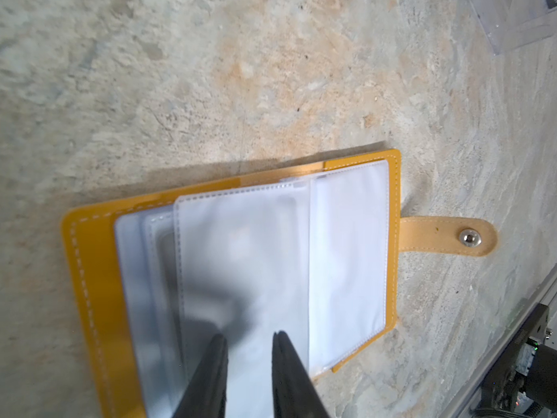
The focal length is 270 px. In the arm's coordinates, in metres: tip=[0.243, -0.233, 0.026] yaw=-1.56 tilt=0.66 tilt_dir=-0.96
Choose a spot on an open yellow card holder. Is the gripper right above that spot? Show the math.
Open yellow card holder: at (85, 268)
Going straight down, the gripper lands at: (235, 324)
Error right in the image: about -0.049 m
Error up in the image: about 0.032 m
Image right, in the arm's axes = (cos(yaw), sin(yaw)) = (cos(-1.56), sin(-1.56)) = (0.011, -1.000)
Image up, in the arm's axes = (-sin(yaw), cos(yaw)) = (1.000, 0.011)
Move = error right * image right + error up * image up = -0.049 * (0.011, -1.000) + 0.032 * (1.000, 0.011) = (0.031, 0.049) m
Target = tip + move = (0.243, -0.233) + (0.031, 0.049) = (0.274, -0.184) m
Length of the move = sqrt(0.031^2 + 0.049^2) = 0.058 m
Lined up (within 0.02 m)? 0.058 >= 0.02, so no
